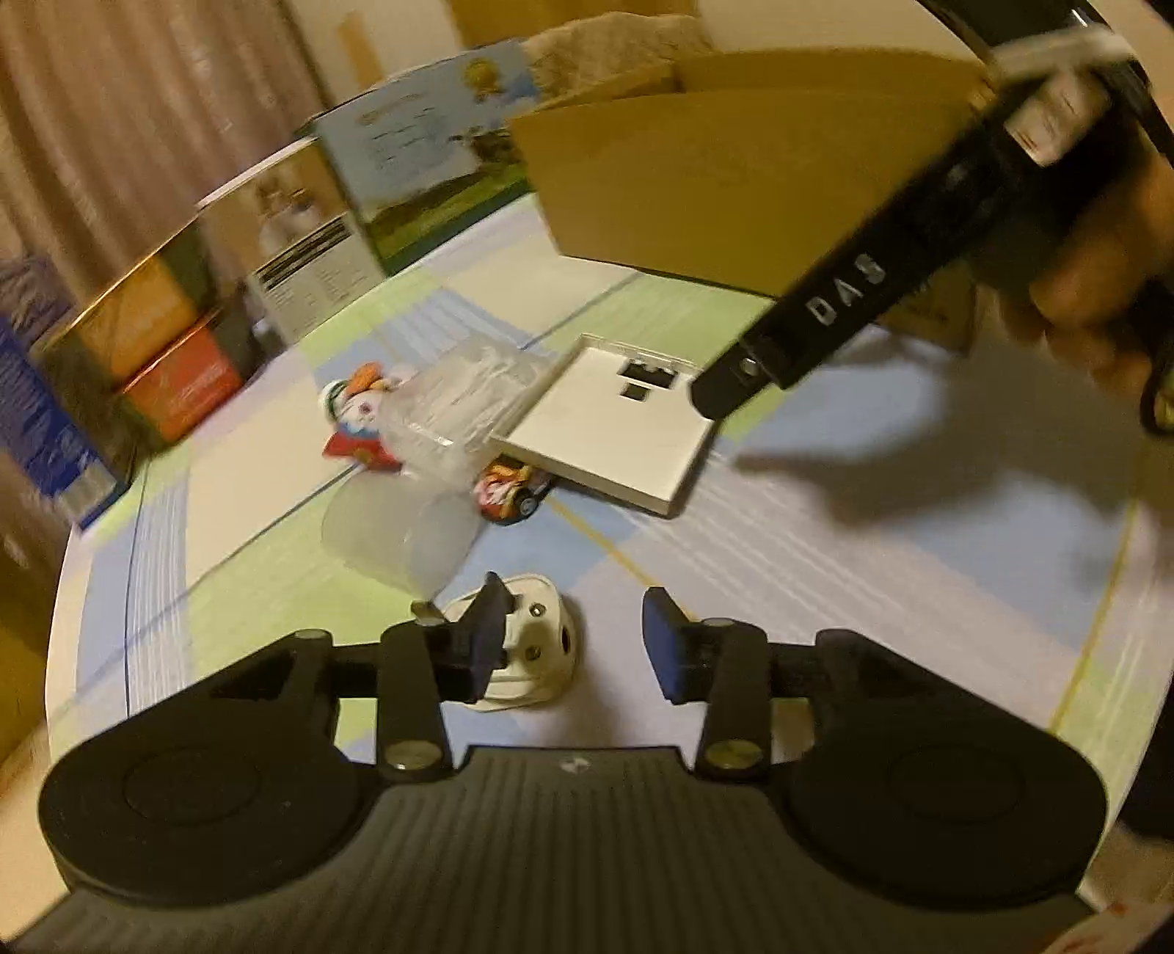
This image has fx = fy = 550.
1. Identify which is larger in the physical world, the cardboard box located at (422, 153) or the toy car located at (511, 488).
cardboard box
2. depth check: moving the toy car located at (511, 488) to the cardboard box located at (422, 153), does it go closer to the camera or farther from it?
farther
3. The toy car located at (511, 488) stays where it is. Does the cardboard box located at (422, 153) need to move up or down in the image to get there?
down
